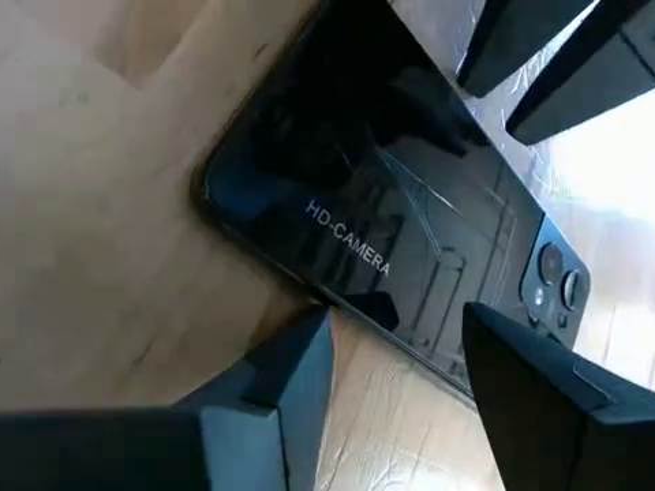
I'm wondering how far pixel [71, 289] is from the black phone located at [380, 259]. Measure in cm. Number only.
6.6
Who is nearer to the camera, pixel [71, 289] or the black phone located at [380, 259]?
pixel [71, 289]
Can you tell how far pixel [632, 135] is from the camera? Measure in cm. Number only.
21.5
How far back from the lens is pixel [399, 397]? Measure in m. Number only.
0.123
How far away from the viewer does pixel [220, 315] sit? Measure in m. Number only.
0.094
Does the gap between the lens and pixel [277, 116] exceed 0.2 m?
No.
